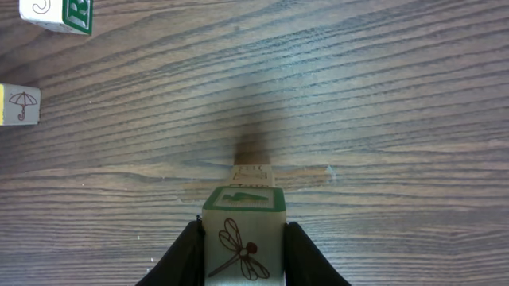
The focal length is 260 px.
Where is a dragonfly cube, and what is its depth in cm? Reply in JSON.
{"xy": [244, 209], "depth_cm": 8.6}
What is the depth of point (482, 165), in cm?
20.0
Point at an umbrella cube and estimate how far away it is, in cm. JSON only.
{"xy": [20, 98], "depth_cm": 19.4}
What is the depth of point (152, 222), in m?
0.219
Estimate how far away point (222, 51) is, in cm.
20.1
